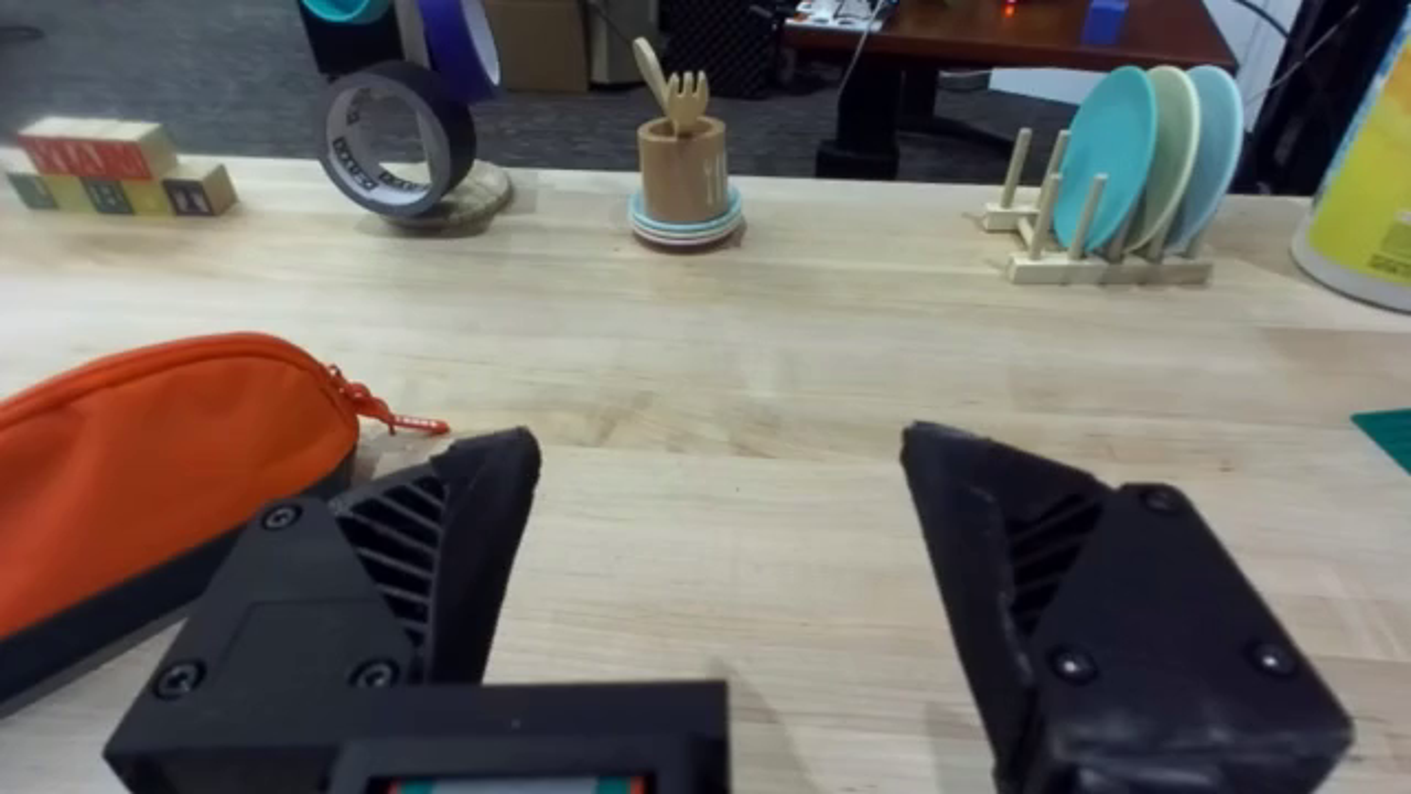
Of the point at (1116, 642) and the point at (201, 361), the point at (1116, 642) is higher.
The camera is 11 inches above the work surface.
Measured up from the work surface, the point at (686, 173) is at 2 inches.
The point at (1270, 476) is 0 inches above the work surface.
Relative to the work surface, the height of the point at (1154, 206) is 2 inches.
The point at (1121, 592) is 8 inches above the work surface.
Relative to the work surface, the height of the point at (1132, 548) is 8 inches.
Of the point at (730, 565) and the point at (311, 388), the point at (311, 388) is higher.
